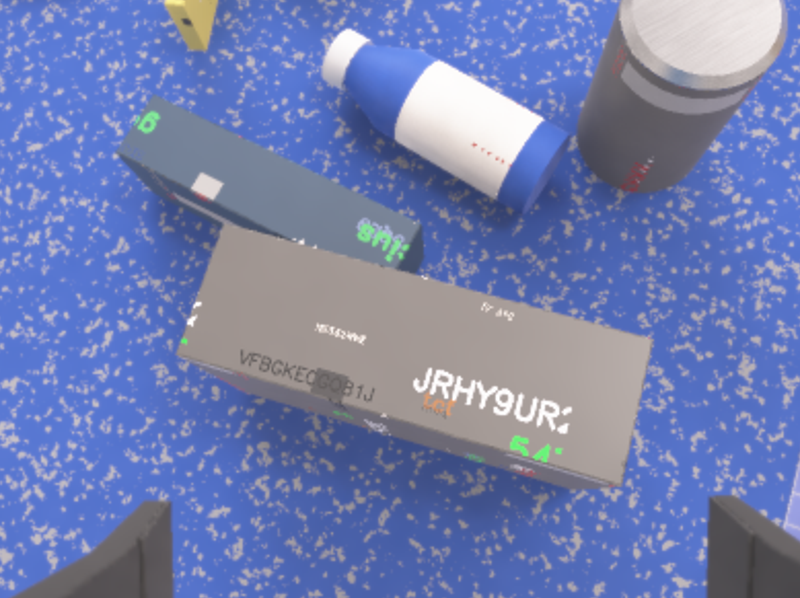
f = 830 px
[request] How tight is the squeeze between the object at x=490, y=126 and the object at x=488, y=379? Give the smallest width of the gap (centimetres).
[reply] 6.8
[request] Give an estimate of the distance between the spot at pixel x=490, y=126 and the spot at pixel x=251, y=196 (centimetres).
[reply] 12.0
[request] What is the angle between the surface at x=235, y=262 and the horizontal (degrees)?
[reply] 0
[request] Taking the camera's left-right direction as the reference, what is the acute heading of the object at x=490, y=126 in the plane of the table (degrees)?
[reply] 34
